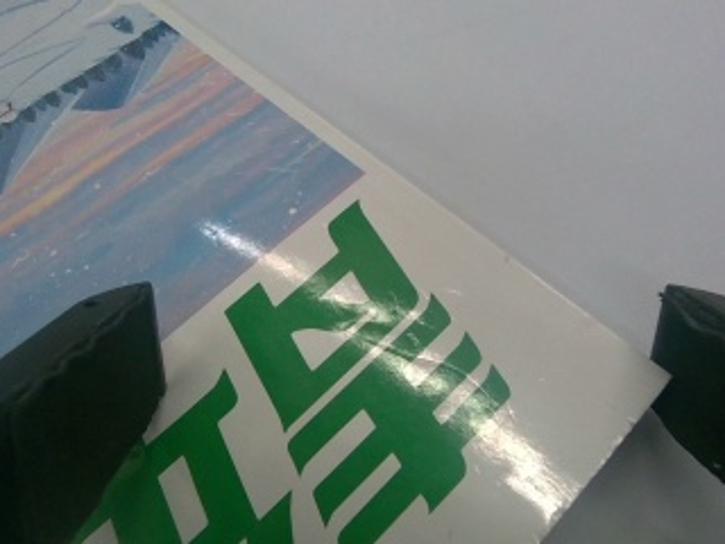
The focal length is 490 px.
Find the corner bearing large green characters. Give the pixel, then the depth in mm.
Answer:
(356, 375), 90 mm

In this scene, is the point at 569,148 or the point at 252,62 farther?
the point at 252,62

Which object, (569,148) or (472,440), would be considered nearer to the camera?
(472,440)

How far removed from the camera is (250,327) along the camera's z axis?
0.097 m

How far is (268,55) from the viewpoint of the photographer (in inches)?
6.49

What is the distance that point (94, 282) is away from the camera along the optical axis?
0.350 feet

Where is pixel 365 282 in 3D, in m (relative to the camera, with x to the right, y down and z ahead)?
(0.001, 0.002, 0.099)

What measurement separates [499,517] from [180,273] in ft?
0.253

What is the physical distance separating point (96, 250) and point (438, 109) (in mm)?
99

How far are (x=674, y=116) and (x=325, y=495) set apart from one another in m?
0.131

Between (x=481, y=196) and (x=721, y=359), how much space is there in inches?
2.76

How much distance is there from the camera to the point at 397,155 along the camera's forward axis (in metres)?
0.137

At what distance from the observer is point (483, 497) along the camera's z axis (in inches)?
3.06

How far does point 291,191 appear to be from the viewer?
114 millimetres

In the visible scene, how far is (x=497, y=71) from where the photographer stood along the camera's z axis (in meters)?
0.149

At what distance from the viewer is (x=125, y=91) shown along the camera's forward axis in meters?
0.138

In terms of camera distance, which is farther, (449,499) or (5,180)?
(5,180)

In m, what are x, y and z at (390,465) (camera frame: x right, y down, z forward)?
(0.005, 0.032, 0.082)
